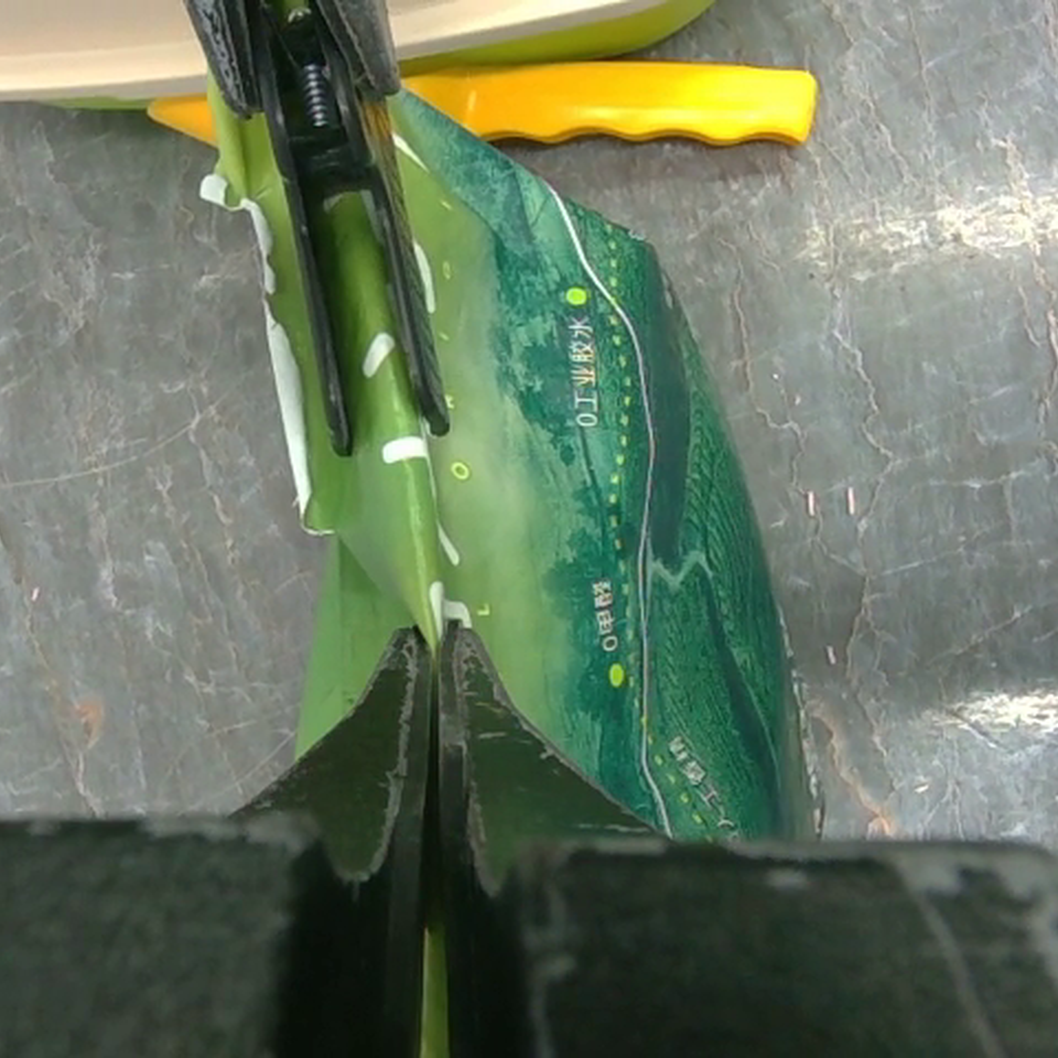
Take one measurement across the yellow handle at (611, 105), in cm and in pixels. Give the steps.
Physical span ≈ 2.2 cm
Opposite edges: (611, 63), (611, 134)
Apparent span = 134 − 63 = 71 px
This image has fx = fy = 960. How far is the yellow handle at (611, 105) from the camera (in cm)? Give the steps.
Depth = focal length × physical span / apparent span = 960 × 2.2 / 71 = 29.7 cm
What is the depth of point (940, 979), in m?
0.031
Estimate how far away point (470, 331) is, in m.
0.200
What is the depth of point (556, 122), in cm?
31.9
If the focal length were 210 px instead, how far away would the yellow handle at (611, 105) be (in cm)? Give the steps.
Depth = focal length × physical span / apparent span = 210 × 2.2 / 71 = 6.5 cm
